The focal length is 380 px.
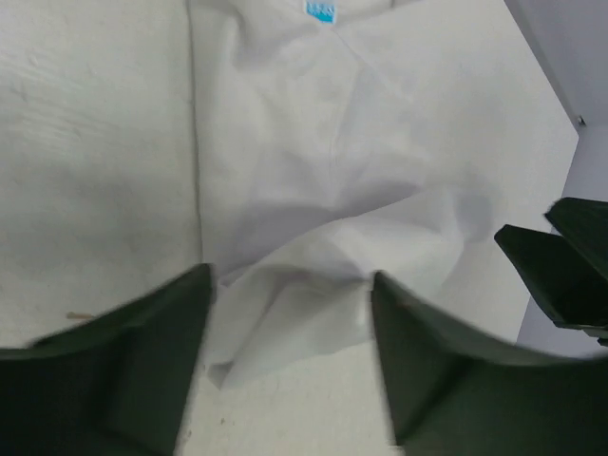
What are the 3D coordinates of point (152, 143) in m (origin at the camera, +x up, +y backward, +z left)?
(0.045, -0.188, 0.076)

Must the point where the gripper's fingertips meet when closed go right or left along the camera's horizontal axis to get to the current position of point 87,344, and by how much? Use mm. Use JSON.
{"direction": "left", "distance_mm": 37}

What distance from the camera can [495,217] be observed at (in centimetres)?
48.8

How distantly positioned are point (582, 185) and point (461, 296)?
424 mm

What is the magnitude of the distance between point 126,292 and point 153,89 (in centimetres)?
10.4

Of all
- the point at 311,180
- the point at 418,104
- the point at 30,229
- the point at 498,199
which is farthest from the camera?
the point at 498,199

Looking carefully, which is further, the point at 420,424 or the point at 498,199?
the point at 498,199

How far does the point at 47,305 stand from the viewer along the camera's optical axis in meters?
0.17

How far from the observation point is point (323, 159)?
0.876ft

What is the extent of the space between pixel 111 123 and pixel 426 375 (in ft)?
0.56

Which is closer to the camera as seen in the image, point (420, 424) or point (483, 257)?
point (420, 424)

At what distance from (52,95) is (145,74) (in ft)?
0.14

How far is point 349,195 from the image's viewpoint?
0.29m

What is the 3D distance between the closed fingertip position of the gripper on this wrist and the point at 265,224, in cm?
10.1

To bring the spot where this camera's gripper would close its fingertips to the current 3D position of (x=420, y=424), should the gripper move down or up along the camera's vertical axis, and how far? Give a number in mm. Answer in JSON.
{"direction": "down", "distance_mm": 25}

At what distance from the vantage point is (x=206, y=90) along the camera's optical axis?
0.20m

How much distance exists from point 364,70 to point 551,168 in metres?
0.48

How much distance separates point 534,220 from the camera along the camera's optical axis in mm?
594

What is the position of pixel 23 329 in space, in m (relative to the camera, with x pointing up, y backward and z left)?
(-0.044, -0.169, 0.127)

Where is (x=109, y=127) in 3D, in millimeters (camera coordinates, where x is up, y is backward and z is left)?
(49, -174, 90)

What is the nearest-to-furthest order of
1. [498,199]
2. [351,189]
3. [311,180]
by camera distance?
[311,180] → [351,189] → [498,199]

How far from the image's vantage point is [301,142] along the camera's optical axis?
0.824ft

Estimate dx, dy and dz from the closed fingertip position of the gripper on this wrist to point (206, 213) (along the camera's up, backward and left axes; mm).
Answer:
(28, -66, 50)

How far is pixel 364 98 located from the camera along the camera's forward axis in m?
0.28

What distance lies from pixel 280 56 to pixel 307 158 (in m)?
0.07

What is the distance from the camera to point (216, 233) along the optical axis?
0.22m

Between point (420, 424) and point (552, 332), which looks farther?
point (552, 332)
